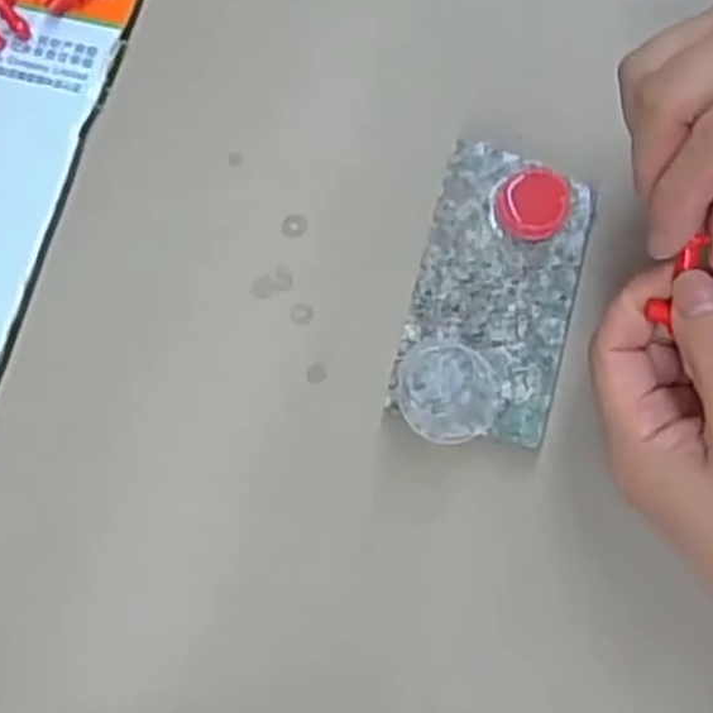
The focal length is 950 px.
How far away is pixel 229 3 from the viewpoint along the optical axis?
430 mm

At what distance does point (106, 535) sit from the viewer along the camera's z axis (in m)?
0.388

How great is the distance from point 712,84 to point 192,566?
25.8 cm

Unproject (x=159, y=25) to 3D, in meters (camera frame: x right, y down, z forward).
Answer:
(-0.084, -0.146, 0.424)

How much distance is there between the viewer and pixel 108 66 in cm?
42.2

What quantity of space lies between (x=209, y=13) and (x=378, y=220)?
0.124 meters

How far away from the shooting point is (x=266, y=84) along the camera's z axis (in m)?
0.422

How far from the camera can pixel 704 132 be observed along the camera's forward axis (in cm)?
25.8

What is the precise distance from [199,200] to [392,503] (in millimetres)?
149

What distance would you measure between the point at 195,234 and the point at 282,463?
0.101 m

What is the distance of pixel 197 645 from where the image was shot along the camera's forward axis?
379 mm

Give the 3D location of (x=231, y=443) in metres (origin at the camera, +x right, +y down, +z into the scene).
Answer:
(-0.047, 0.033, 0.389)

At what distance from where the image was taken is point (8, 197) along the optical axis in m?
0.418

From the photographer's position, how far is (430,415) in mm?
358

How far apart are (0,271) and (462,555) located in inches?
8.65

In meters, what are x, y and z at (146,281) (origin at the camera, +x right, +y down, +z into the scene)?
(-0.083, -0.032, 0.401)

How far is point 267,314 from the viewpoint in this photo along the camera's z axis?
1.305 ft
